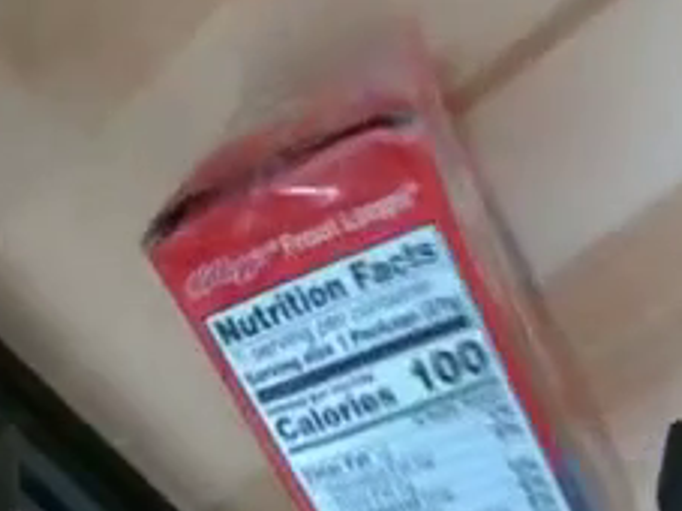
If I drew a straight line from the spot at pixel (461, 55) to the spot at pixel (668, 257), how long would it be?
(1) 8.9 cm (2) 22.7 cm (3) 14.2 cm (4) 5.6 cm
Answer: (4) 5.6 cm
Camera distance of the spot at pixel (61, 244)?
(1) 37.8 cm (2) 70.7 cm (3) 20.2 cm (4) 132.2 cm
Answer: (3) 20.2 cm
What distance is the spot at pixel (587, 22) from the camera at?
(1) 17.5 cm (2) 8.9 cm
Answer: (1) 17.5 cm
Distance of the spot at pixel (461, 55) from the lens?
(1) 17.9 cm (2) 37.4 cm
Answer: (1) 17.9 cm
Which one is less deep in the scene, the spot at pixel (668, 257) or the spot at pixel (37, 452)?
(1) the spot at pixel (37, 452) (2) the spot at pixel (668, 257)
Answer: (2) the spot at pixel (668, 257)
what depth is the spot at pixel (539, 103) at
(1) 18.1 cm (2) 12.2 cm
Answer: (1) 18.1 cm
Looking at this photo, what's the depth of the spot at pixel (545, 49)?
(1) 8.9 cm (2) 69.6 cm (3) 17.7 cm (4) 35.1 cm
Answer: (3) 17.7 cm
